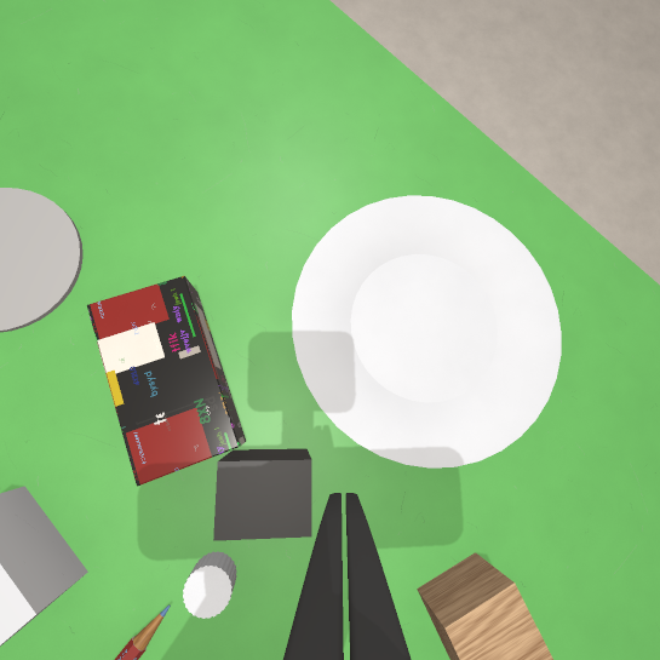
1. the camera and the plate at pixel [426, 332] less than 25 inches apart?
yes
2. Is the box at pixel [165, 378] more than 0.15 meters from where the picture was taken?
yes
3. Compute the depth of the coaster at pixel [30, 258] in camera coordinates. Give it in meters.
0.253 meters
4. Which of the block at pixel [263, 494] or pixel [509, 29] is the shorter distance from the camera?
the block at pixel [263, 494]
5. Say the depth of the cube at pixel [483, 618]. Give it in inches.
7.9 inches
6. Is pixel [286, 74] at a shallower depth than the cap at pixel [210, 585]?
no
